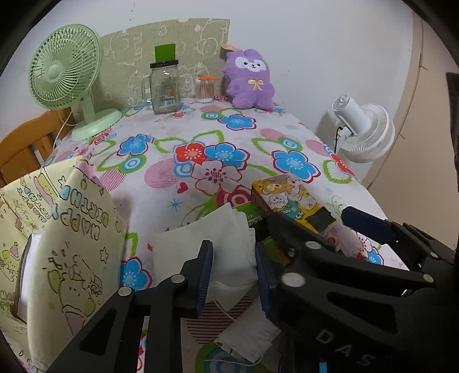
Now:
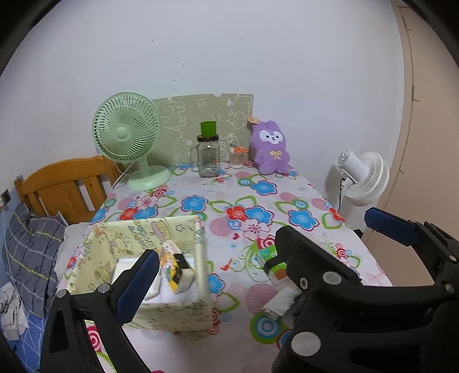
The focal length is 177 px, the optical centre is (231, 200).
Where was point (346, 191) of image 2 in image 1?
[342, 143]
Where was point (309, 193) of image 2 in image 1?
[301, 133]
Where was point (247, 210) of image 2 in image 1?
[207, 148]
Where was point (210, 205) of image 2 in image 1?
[155, 144]
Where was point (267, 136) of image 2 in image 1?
[245, 63]
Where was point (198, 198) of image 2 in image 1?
[142, 137]
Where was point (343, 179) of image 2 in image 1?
[340, 128]
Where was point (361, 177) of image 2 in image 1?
[362, 129]
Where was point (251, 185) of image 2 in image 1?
[219, 118]
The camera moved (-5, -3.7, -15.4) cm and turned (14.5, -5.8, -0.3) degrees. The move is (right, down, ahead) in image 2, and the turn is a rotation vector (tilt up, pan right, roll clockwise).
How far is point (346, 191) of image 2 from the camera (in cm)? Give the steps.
In image 1: (342, 143)
Lens distortion: too large to triangulate
Depth by eye ≈ 73.4 cm
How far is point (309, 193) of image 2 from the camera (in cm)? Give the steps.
In image 1: (301, 133)
Lens distortion: too large to triangulate
Depth by eye ≈ 52.1 cm
